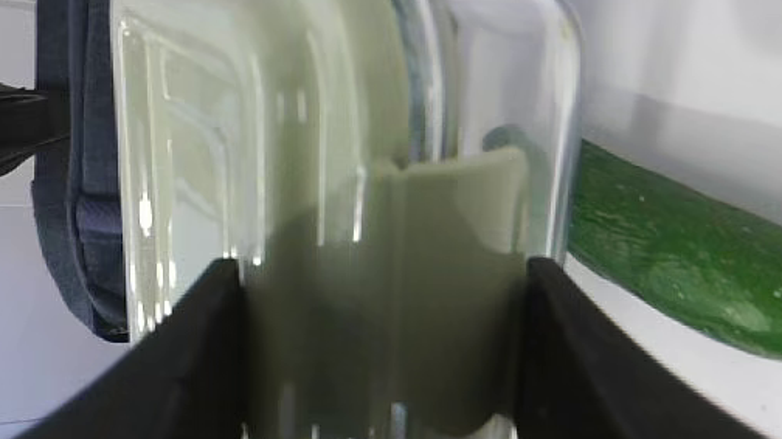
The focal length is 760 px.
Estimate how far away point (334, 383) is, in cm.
10.0
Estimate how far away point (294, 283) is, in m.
0.100
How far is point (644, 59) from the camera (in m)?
0.310
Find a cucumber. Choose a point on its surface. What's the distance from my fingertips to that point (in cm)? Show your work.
Where the fingertips would meet: pixel (379, 308), depth ≈ 12.1 cm
Cucumber: pixel (719, 269), depth ≈ 23.6 cm
Forward = object depth - fingertip depth = 23.6 - 12.1 = 11.5 cm
Right of the fingertips ≈ 10.4 cm
Down from the fingertips ≈ 1.2 cm
Distance = sqrt(forward^2 + right^2 + down^2) = sqrt(11.5^2 + 10.4^2 + 1.2^2) = 15.6 cm
